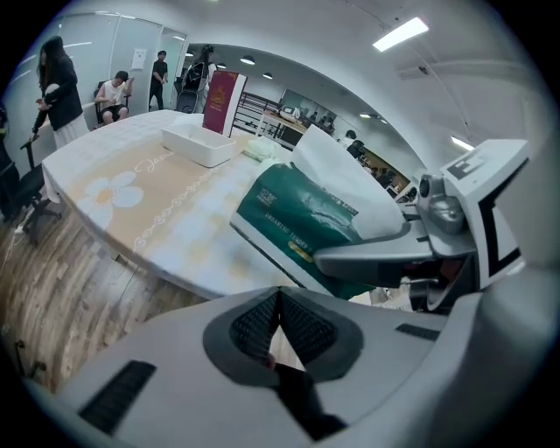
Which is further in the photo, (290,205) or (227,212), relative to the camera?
(227,212)

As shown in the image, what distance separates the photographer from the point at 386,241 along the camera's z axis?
86 mm

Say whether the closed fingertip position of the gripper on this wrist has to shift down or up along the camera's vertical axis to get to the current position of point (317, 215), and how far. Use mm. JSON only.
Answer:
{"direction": "up", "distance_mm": 61}

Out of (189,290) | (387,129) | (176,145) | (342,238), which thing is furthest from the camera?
(387,129)

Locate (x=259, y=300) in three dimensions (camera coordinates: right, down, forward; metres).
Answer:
(-0.014, 0.052, 0.082)

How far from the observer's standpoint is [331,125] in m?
4.06

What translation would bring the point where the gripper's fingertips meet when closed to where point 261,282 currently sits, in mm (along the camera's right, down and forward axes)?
(-38, 39, 89)

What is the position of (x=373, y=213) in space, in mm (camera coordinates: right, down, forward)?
(92, -11, 115)

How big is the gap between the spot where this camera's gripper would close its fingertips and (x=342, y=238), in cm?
6.3

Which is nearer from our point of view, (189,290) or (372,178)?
(372,178)

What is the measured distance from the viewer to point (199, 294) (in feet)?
0.56

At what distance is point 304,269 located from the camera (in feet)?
0.42

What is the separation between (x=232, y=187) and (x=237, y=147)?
287mm

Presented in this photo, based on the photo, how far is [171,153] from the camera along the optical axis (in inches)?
11.83

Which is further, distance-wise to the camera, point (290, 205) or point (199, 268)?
point (199, 268)

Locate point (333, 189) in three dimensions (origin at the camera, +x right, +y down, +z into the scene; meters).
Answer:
(0.057, -0.037, 0.132)

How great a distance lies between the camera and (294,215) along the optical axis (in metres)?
0.12

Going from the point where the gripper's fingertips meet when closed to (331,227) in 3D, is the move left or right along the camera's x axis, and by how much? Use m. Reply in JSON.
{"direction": "right", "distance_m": 0.037}

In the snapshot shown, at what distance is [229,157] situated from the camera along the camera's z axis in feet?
1.28

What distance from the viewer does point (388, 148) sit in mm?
3599

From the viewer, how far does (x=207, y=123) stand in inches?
18.62

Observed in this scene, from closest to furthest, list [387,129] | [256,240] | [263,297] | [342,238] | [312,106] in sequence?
1. [263,297]
2. [342,238]
3. [256,240]
4. [387,129]
5. [312,106]

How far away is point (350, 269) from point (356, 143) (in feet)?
9.58

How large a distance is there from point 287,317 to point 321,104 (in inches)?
248.76

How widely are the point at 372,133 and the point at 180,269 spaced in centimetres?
614.6

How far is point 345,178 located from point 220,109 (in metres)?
0.59

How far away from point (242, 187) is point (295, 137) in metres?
3.78
